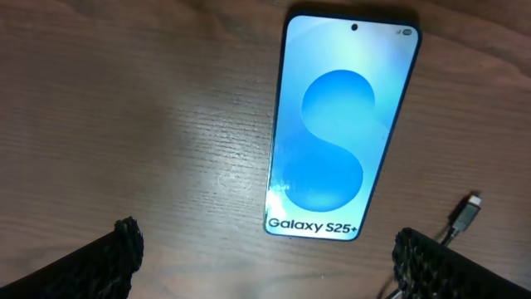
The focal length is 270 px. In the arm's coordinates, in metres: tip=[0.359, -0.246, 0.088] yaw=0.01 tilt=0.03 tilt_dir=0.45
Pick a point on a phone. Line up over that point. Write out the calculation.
Phone: at (349, 55)
Where the gripper would land: (262, 138)
Error right in the picture ≈ 0.049 m
Error up in the picture ≈ 0.055 m
Picture right, in the arm's axes = (cos(yaw), sin(yaw)) = (cos(0.01), sin(0.01)) = (1.000, 0.010)
Picture up, in the arm's axes = (-sin(yaw), cos(yaw)) = (-0.010, 1.000)
Move = error right * picture right + error up * picture up = 0.049 * (1.000, 0.010) + 0.055 * (-0.010, 1.000) = (0.048, 0.055) m
Goal = tip + move = (0.359, -0.246) + (0.048, 0.055) = (0.407, -0.191) m
Length of the move = sqrt(0.048^2 + 0.055^2) = 0.073 m
Lined up to begin with (within 0.02 m)? 0.073 >= 0.02, so no
